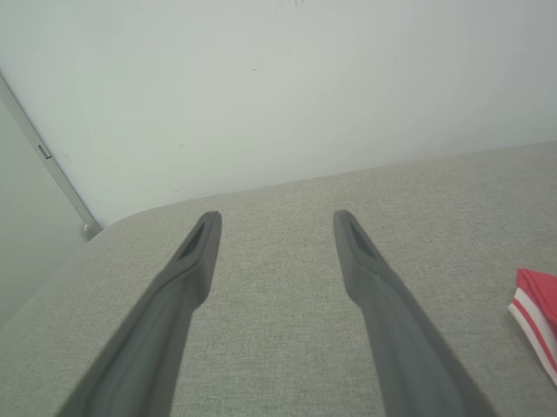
Q1. Quick sanity check: the spot at pixel x=170, y=26 more than 220 mm out from the camera?
A1. yes

Q2. Determine whether the spot at pixel x=99, y=269 or the spot at pixel x=373, y=400 is closer to the camera. Answer in a sentence.
A2. I'd say the spot at pixel x=373, y=400.

Q3. Which sits in front relative to the camera, the spot at pixel x=479, y=94 or the spot at pixel x=143, y=142? Answer in a sentence.
A3. The spot at pixel x=479, y=94 sits closer.

Q4. So how far away from us is the spot at pixel x=235, y=179 in this picture? Tell me briefly.
A4. 690 mm or so.

Q5. Determine whether the spot at pixel x=44, y=221 is located at a distance greater than 2000 mm from the camera.
A5. no

Q6. How far is the spot at pixel x=44, y=221 to the spot at pixel x=170, y=26? Answer in a sentence.
A6. It's about 551 mm.

Q7. Tell me how far it is between the spot at pixel x=99, y=269 and the spot at pixel x=143, y=142. Tell me briefly.
A7. 393 mm

